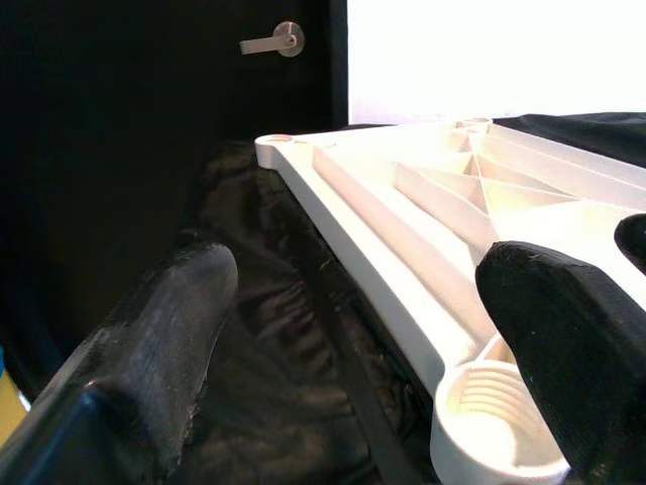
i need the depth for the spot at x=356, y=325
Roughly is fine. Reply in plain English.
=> In this image, the depth of the spot at x=356, y=325 is roughly 22 cm.
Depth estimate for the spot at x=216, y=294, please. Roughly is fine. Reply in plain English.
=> The camera sees the spot at x=216, y=294 at a depth of 9 cm.
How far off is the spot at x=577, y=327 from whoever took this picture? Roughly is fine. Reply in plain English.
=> The spot at x=577, y=327 has a depth from the camera of 7 cm.
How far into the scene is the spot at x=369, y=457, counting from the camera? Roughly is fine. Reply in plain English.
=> The spot at x=369, y=457 sits 17 cm from the camera.
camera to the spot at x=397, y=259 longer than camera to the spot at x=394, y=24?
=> No
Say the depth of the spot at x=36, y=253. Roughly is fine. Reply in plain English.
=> The camera sees the spot at x=36, y=253 at a depth of 82 cm.
